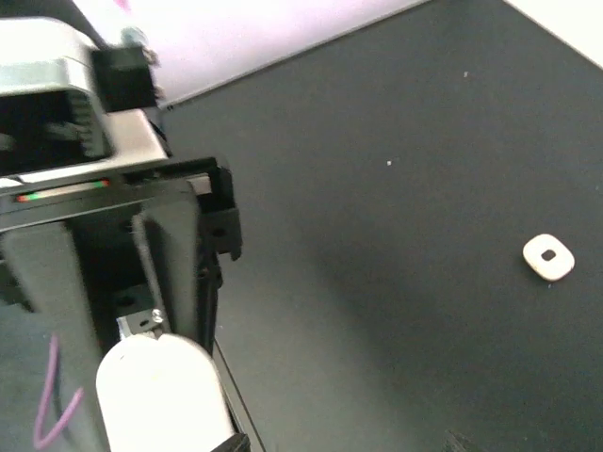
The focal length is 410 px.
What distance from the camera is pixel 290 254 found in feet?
1.69

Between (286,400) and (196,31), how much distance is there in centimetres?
56.3

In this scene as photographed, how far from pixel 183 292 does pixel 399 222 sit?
1.331 feet

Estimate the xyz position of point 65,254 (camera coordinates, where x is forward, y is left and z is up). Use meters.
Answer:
(0.147, 0.081, -0.010)

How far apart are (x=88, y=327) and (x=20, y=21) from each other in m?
0.09

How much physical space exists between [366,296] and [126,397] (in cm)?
36.1

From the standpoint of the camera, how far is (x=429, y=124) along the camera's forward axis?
23.53 inches

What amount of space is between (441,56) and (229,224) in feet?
2.04

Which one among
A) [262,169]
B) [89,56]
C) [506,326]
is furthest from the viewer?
[262,169]

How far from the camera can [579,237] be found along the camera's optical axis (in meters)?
0.48

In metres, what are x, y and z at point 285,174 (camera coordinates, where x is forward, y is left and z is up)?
(0.578, 0.020, 0.072)

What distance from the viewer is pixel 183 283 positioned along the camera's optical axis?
15.3cm

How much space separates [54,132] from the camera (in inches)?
5.04

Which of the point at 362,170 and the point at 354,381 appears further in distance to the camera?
the point at 362,170

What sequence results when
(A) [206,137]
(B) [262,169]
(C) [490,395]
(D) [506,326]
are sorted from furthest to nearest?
(A) [206,137]
(B) [262,169]
(D) [506,326]
(C) [490,395]

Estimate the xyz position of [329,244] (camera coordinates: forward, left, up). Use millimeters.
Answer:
(515, -36, -23)

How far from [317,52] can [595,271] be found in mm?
542

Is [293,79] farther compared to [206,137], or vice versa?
[293,79]

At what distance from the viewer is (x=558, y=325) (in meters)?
0.43

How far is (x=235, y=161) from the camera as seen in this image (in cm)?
60.0

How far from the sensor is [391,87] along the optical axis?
646mm

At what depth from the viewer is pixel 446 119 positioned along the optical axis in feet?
1.97
